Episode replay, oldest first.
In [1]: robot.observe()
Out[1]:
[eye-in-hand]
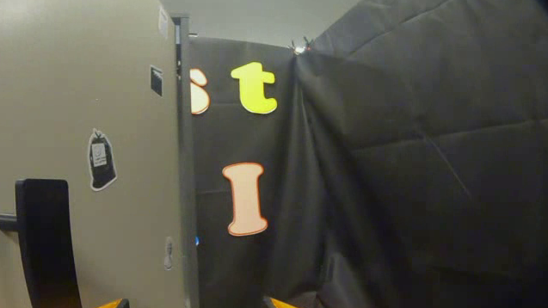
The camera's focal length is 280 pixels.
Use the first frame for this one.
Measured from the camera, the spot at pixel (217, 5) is 116 cm away.
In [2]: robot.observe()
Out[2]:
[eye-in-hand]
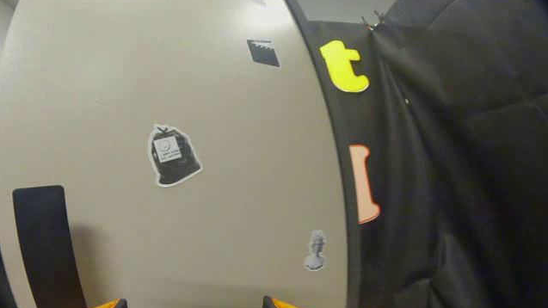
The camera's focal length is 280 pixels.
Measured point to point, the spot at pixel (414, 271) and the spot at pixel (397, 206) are 29 cm apart.
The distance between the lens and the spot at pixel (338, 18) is 116 cm.
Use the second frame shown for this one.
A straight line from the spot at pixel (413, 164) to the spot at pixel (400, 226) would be 26 cm long.
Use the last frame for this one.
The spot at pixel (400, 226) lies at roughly 92 cm from the camera.
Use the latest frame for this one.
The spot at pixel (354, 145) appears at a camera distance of 98 cm.
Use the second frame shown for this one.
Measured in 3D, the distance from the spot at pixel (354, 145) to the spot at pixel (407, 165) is 23 cm.
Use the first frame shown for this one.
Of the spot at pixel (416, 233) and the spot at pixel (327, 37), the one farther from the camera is the spot at pixel (327, 37).
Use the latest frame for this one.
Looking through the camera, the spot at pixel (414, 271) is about 86 cm away.
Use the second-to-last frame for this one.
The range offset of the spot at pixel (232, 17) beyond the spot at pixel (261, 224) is 18 cm.
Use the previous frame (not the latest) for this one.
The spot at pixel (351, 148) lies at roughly 93 cm from the camera.
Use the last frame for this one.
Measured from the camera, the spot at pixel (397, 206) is 94 cm away.
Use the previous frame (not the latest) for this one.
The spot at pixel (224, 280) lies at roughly 89 cm from the camera.
